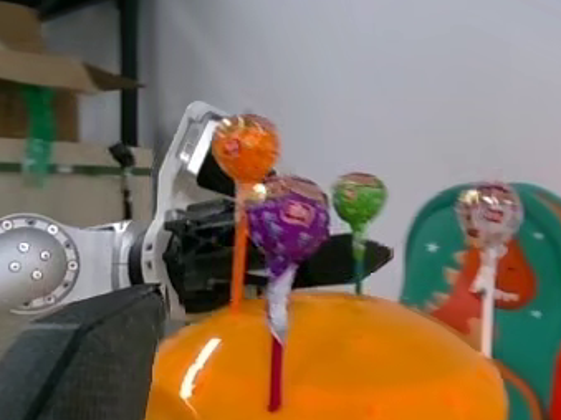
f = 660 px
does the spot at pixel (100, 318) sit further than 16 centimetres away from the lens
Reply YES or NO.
NO.
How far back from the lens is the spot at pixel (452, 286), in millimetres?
Estimated at 654 millimetres.
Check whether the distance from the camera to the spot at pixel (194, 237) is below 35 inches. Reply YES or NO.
YES.
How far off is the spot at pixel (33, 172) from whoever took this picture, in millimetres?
1203 millimetres, roughly.
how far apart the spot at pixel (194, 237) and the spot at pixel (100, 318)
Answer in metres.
Roughly 0.279 metres in a straight line.
